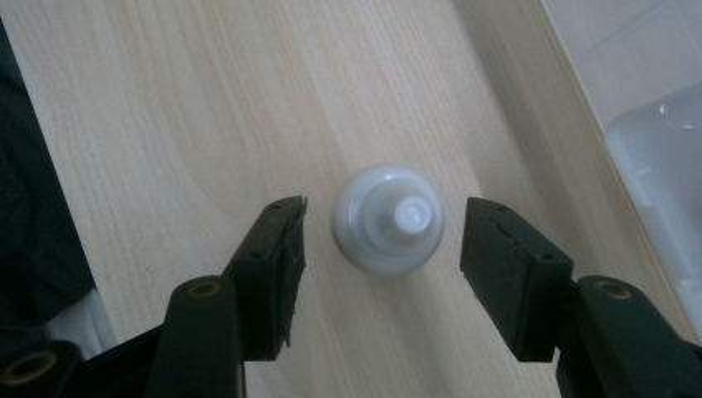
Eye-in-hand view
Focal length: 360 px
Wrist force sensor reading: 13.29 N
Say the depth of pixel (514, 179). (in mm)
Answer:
About 146 mm.
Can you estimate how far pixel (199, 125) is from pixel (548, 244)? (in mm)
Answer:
About 129 mm.
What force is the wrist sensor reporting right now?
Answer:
The wrist force sensor reads 13.29 N.
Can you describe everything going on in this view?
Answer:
Two dark gripper fingers reach in from the bottom, one on either side of a round, pale grey object with a small raised tip. It sits on a light wood-grain surface. A translucent plastic container is at the right edge, and something dark, like fabric, is at the left.
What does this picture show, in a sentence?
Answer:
A gripper's open black fingers are positioned around a small, round, whitish object on a pale wooden surface.
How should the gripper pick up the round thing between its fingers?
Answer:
Close gently on both sides.
